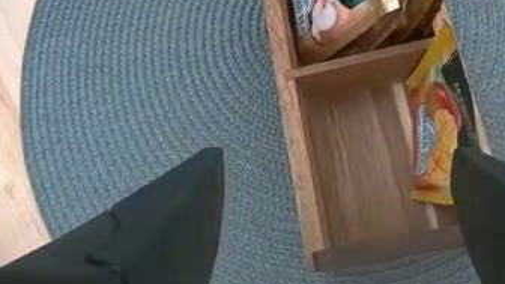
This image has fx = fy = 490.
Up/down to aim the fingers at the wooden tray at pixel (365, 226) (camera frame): down
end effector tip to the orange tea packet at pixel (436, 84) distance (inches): 4.1
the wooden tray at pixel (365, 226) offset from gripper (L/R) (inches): 0.9 right
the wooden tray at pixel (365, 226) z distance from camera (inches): 8.9
